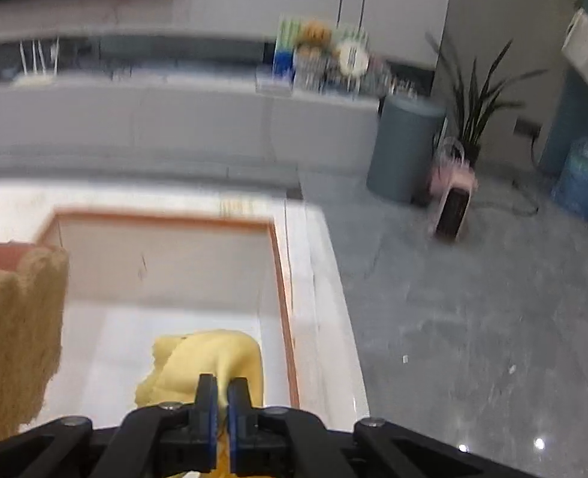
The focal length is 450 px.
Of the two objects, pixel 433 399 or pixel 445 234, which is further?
pixel 445 234

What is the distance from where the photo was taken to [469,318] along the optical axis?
1.14 meters

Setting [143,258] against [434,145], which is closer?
[143,258]

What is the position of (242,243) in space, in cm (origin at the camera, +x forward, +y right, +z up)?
(40.0, -4.6, -0.4)

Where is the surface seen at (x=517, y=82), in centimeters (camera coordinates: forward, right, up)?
(182.6, 105.8, 73.8)

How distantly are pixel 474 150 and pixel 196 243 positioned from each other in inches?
65.23

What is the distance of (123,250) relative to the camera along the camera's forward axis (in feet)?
1.28

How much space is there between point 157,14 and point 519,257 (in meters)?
1.64

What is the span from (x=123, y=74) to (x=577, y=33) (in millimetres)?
2025

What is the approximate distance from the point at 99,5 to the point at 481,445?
76.46 inches

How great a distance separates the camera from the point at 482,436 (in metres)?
0.82

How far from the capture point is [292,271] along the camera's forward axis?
1.753 feet

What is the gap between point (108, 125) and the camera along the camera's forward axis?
1601 millimetres

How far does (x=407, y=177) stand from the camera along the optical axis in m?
1.59

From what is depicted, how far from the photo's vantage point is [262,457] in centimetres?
8.3

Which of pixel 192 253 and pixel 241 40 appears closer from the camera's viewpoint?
pixel 192 253

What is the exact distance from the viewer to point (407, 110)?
1463mm

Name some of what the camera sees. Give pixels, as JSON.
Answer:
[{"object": "yellow cloth", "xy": [214, 363]}]
